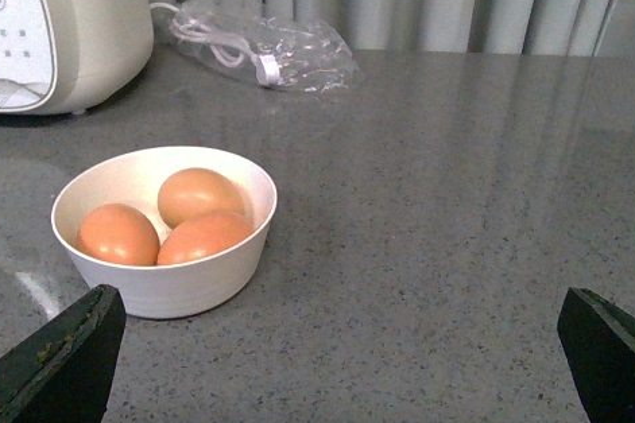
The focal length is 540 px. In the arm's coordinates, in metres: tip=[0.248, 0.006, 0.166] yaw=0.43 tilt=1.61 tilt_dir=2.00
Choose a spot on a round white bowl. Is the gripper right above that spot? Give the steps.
Round white bowl: at (189, 288)
Going straight down, the gripper lands: below the image
Offset right in the image ≈ -0.057 m
Offset up in the image ≈ 0.124 m
Image right, in the arm's axes = (cos(yaw), sin(yaw)) = (cos(0.43), sin(0.43)) = (0.909, 0.417)
Image up, in the arm's axes = (-sin(yaw), cos(yaw)) = (-0.417, 0.909)
Move = offset right · image right + offset up · image up = -0.057 · (0.909, 0.417) + 0.124 · (-0.417, 0.909) = (-0.104, 0.089) m
New position = tip + move = (0.248, 0.006) + (-0.104, 0.089) = (0.144, 0.095) m
Length of the move = √((-0.104)² + 0.089²) = 0.137 m
Lined up (within 0.02 m)? 0.137 ≥ 0.02, so no
